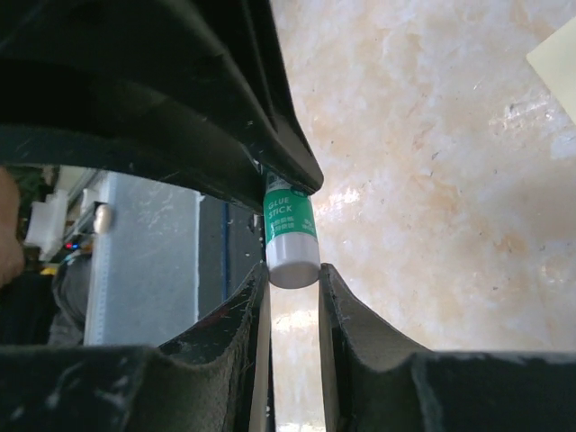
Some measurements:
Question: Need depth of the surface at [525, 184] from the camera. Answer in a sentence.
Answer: I'd say 7.6 in.

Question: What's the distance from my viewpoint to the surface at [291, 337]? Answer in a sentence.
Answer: The surface at [291, 337] sits about 12.4 in away.

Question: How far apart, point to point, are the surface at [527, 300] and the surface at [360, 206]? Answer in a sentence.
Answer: My estimate is 4.9 in.

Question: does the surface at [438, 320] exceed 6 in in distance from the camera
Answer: yes

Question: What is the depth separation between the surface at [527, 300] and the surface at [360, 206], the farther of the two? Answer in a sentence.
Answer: The surface at [360, 206] is 3.8 in farther back.

